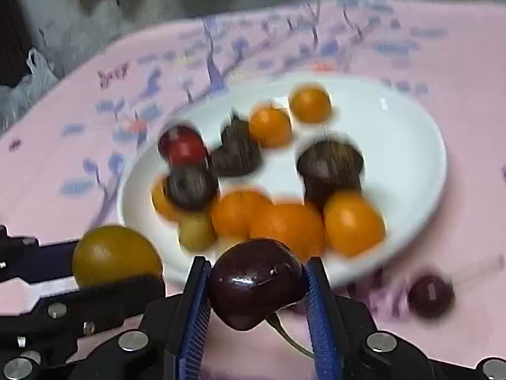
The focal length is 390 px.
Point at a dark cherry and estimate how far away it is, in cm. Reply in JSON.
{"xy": [255, 284], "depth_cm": 10.5}
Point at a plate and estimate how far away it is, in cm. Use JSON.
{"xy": [408, 132], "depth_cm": 30.3}
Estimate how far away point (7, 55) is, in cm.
134.2
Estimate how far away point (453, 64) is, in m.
0.40
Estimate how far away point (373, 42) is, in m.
0.48
